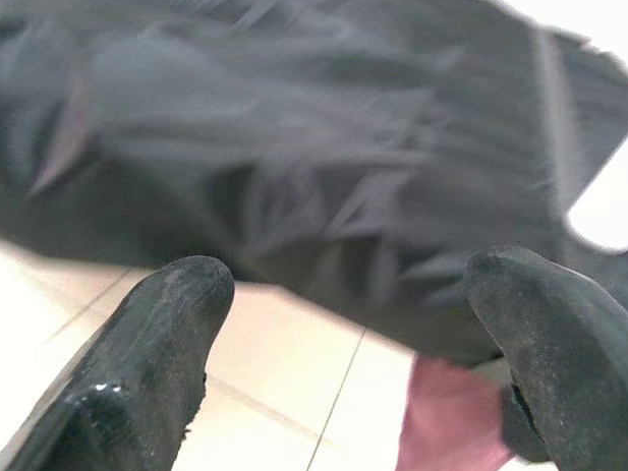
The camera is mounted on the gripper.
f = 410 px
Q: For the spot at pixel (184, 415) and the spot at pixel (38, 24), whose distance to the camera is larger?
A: the spot at pixel (38, 24)
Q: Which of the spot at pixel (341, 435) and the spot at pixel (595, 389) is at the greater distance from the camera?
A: the spot at pixel (341, 435)
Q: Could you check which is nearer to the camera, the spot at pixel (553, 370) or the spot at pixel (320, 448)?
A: the spot at pixel (553, 370)
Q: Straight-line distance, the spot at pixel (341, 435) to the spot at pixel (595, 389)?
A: 0.793 metres
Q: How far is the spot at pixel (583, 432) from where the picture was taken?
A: 0.065 metres
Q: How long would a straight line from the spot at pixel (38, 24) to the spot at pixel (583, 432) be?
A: 0.208 metres
